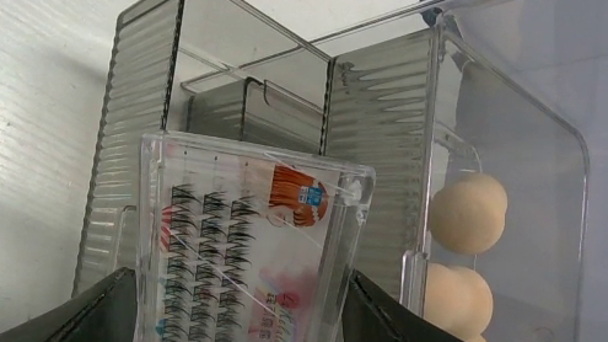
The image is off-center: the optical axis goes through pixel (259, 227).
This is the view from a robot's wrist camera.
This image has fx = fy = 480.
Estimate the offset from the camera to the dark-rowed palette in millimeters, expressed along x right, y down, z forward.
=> (-6, 28, 150)
